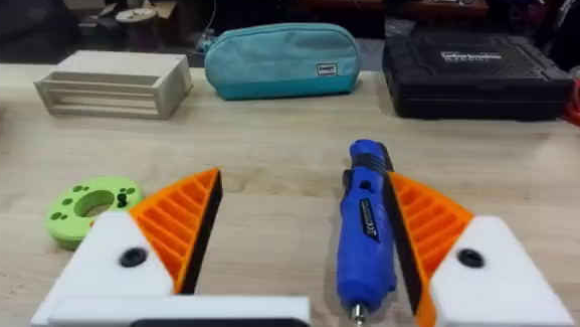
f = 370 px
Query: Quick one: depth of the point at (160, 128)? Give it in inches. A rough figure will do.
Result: 20
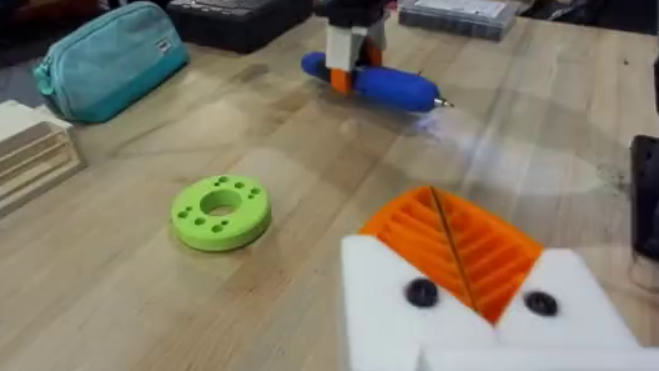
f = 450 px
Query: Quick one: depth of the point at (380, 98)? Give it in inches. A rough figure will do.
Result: 22
